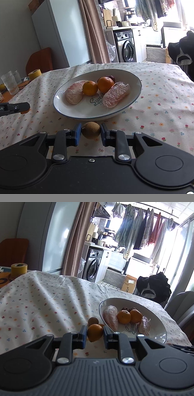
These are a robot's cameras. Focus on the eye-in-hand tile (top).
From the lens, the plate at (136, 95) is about 20 centimeters away.
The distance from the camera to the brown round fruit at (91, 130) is 12 centimeters.
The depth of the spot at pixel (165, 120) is 17 centimeters.
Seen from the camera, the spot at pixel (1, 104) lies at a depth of 12 centimeters.
